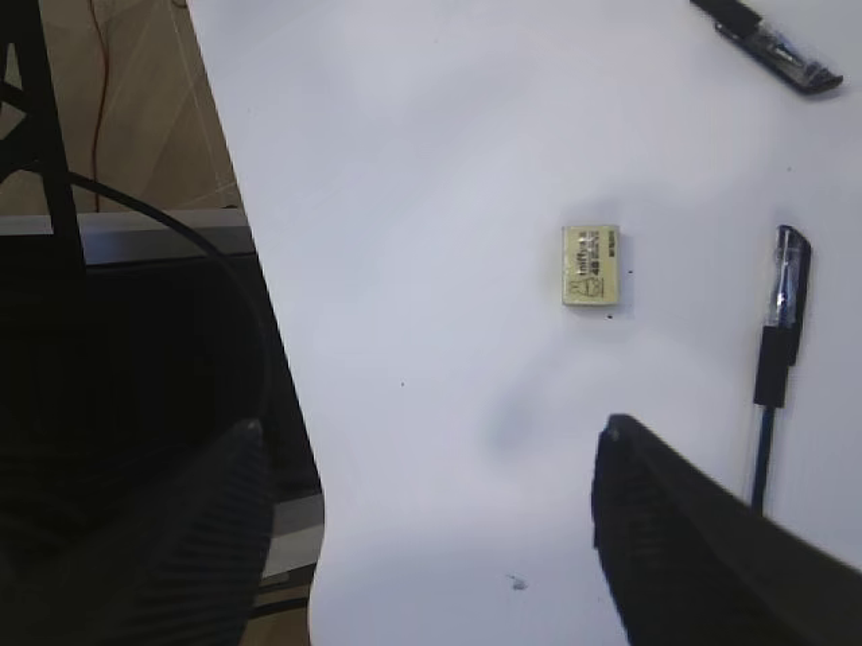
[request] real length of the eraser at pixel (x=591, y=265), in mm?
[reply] 32
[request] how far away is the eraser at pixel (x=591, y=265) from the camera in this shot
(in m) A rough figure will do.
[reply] 0.26
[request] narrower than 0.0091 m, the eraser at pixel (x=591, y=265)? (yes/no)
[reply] No
